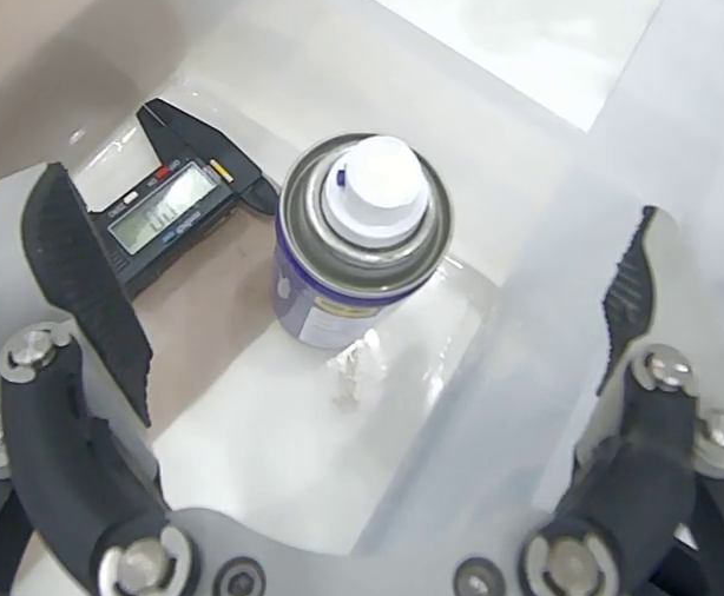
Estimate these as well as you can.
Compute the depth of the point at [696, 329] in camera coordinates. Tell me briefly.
About 9.5 cm.
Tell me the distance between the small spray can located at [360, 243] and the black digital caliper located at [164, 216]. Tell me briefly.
Roughly 11.3 cm.
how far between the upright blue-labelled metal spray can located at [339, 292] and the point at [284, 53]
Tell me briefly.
Just about 10.6 cm.
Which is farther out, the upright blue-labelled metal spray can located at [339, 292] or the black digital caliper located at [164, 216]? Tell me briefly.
The black digital caliper is further away.
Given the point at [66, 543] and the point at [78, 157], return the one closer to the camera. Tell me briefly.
Should be the point at [66, 543].
